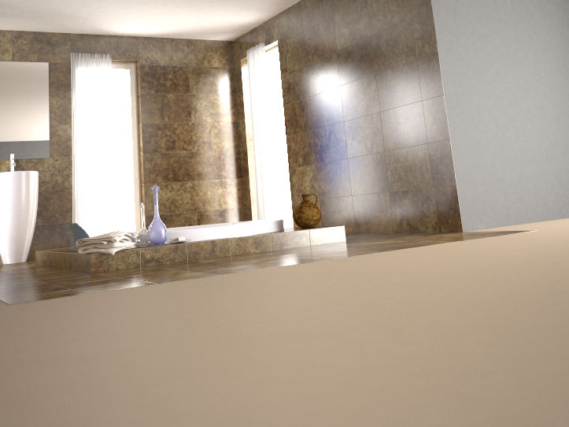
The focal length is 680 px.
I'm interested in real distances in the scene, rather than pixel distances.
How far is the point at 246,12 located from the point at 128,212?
14.2 feet

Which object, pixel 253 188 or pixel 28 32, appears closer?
pixel 28 32

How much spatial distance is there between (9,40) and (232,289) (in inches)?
226

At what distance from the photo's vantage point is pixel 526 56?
5862 millimetres

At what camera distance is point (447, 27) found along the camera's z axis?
5426mm

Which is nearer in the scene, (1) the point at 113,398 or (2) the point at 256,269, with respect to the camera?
(1) the point at 113,398

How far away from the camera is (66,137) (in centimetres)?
768

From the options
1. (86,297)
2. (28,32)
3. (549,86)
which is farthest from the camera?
(28,32)

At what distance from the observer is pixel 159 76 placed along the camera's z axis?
821 cm

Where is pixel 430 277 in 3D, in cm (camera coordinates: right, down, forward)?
(55, 23, 267)

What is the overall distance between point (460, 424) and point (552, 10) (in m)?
5.96

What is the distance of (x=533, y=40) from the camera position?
5922 mm

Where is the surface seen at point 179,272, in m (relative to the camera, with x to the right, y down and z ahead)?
(-0.60, 0.32, 4.05)

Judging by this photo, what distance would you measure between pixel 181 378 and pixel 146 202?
22.5 ft

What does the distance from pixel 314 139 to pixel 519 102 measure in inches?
86.3

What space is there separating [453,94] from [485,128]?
418mm

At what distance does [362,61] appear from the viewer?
20.6 ft

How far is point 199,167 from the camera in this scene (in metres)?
8.44

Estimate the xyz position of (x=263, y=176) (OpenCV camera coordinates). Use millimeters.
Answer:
(-250, -442, 8109)

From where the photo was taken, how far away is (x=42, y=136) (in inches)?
297

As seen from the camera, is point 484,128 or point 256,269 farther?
point 484,128

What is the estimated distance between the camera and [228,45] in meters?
8.67

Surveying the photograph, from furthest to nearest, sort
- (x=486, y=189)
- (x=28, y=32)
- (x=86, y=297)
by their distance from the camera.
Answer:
(x=28, y=32) → (x=486, y=189) → (x=86, y=297)
